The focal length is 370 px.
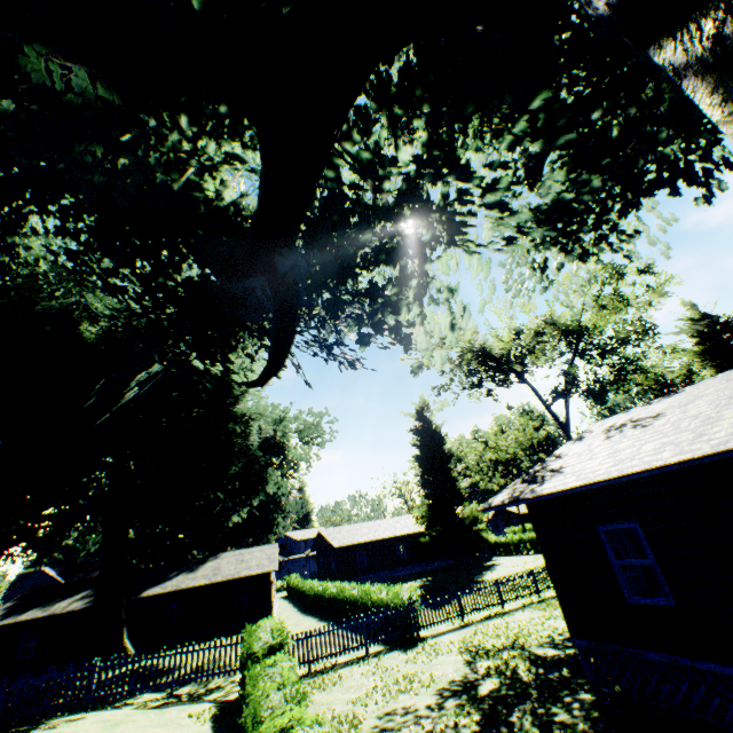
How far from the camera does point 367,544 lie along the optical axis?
1655 inches

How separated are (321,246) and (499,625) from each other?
17034 mm

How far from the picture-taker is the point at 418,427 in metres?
46.7

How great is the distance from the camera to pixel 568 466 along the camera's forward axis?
9898mm

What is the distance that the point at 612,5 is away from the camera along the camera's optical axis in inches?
88.2

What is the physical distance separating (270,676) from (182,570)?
97.3 feet

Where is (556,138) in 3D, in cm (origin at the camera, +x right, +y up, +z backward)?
(327, 395, -633)

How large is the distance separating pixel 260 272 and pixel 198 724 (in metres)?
12.5

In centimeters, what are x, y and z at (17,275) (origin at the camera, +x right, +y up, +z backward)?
(-1478, 386, -1553)

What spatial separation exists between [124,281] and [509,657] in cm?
1548

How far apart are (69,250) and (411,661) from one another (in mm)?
16346

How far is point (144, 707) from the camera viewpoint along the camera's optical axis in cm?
1255

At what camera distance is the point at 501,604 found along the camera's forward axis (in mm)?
18719

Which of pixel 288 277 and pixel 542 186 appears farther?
pixel 542 186

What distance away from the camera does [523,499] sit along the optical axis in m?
9.33

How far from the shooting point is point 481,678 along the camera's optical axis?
10.9m

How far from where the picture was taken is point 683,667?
7320mm

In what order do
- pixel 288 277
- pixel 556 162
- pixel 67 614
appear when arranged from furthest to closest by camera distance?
1. pixel 67 614
2. pixel 556 162
3. pixel 288 277

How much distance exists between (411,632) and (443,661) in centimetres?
417

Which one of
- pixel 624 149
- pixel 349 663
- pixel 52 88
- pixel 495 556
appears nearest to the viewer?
pixel 52 88

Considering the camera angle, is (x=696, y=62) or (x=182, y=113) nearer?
(x=696, y=62)

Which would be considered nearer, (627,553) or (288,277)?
(288,277)

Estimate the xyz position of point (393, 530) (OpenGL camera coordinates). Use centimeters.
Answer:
(323, -1970, -4394)
